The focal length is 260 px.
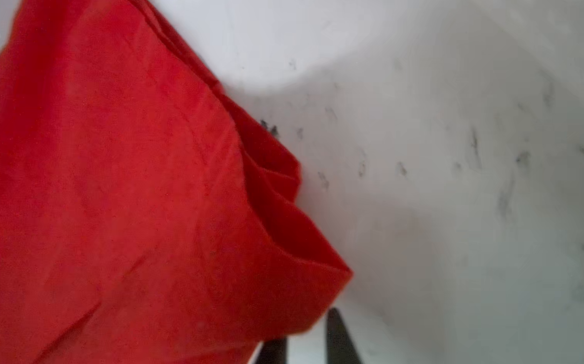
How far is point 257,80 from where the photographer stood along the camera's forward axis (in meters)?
0.14

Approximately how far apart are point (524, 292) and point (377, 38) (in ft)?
0.35

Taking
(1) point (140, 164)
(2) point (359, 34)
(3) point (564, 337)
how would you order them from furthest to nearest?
(1) point (140, 164)
(2) point (359, 34)
(3) point (564, 337)

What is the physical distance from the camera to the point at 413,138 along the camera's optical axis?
0.334 ft

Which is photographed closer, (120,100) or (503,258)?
(503,258)

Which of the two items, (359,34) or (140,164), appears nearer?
(359,34)

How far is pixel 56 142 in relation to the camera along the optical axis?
0.633ft

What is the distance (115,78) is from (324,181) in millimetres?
155

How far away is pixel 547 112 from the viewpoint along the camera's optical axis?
8.3cm

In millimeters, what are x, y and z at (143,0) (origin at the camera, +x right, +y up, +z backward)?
(-99, 115, -177)

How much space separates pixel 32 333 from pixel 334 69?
0.23 metres

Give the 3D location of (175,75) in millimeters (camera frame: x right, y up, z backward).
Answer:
(-67, 59, -154)

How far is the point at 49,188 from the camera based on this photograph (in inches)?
7.58

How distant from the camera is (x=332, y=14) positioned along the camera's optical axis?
12.3 cm

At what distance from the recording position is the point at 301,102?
126 mm

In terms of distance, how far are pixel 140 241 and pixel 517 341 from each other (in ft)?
0.57

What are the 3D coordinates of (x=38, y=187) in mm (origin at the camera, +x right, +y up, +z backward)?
(-180, -3, -197)

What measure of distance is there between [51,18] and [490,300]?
303mm

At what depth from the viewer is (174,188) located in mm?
145

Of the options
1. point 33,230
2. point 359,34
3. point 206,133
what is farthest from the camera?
point 33,230

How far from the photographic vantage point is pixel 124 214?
0.523ft

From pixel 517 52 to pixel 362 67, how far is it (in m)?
0.06

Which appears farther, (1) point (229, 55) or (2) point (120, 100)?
(2) point (120, 100)
